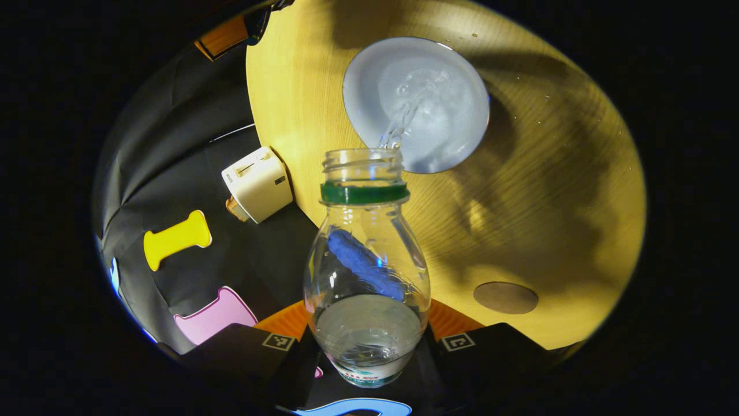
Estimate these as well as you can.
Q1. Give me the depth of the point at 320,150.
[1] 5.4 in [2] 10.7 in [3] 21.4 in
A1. 2

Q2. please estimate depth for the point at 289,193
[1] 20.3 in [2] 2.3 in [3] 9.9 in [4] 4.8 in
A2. 1

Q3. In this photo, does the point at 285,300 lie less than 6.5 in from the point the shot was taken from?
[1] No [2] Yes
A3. 1

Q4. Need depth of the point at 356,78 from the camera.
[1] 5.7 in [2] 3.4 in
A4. 2

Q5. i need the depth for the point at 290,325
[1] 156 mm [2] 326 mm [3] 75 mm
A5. 3

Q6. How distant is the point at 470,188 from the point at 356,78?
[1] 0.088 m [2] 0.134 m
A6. 2

